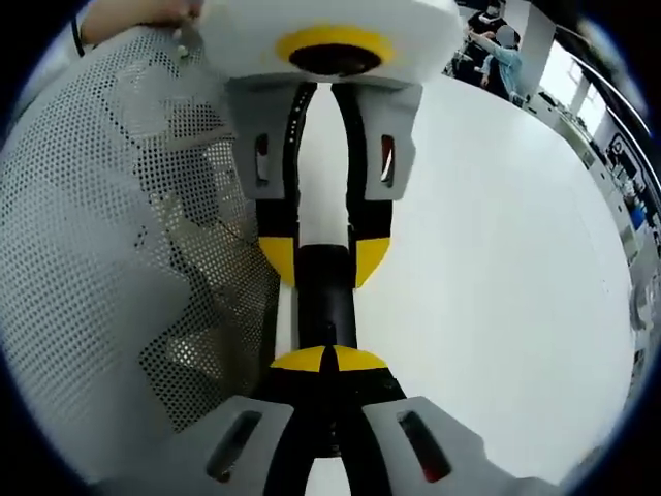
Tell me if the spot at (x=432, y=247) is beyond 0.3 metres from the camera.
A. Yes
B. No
B. No
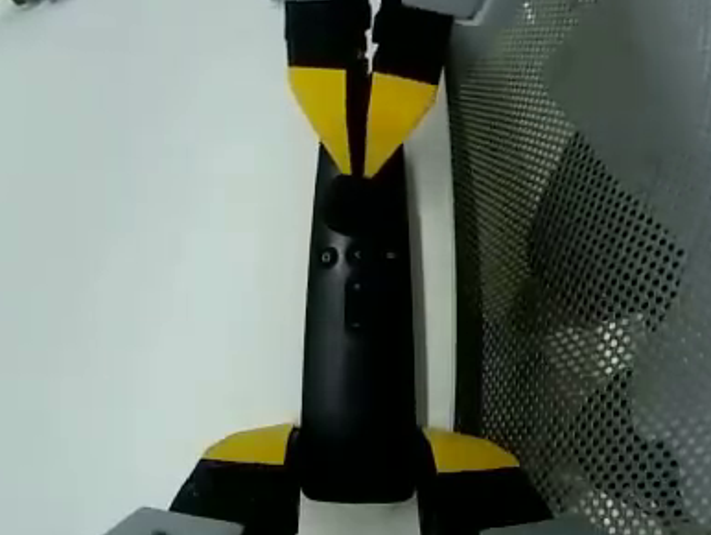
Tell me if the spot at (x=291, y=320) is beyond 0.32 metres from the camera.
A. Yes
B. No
B. No
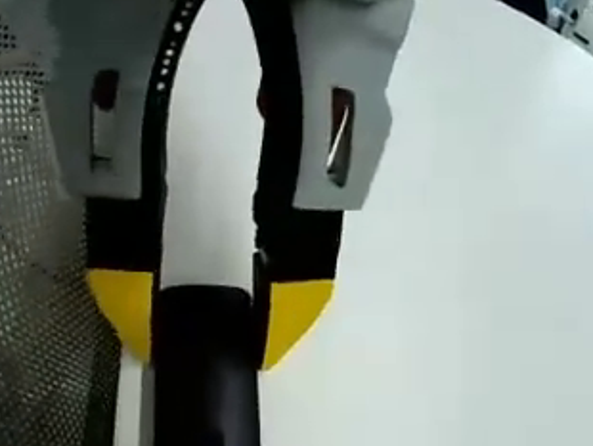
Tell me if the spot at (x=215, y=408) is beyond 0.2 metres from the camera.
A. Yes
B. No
B. No
